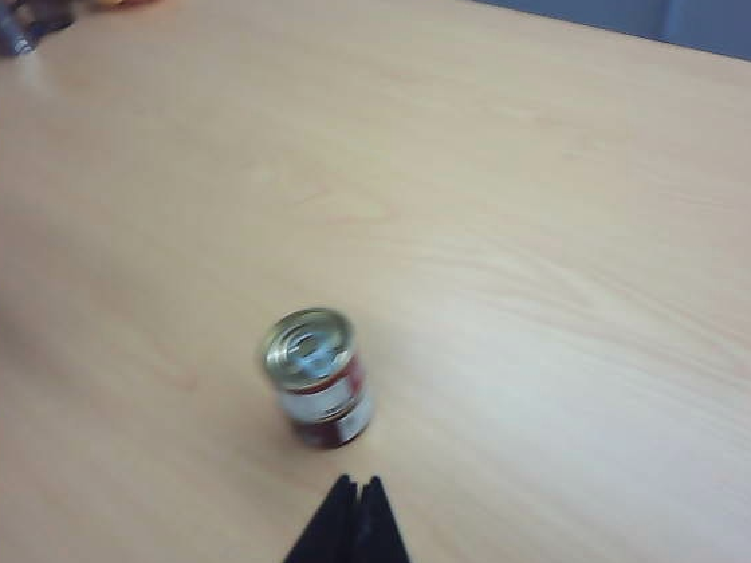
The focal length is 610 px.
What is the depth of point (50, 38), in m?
0.83
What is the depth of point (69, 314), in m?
0.47
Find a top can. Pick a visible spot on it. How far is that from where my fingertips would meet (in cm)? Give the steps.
Where the fingertips would meet: at (362, 503), depth ~ 9.6 cm
Top can: at (309, 347), depth ~ 34.4 cm
Forward = object depth - fingertip depth = 34.4 - 9.6 = 24.8 cm
Right of the fingertips ~ -5.3 cm
Down from the fingertips ~ 0.9 cm
Straight-line distance = sqrt(forward**2 + right**2 + down**2) = sqrt(24.8**2 + (-5.3)**2 + 0.9**2) = 25.4 cm
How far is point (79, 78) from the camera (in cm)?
74.2
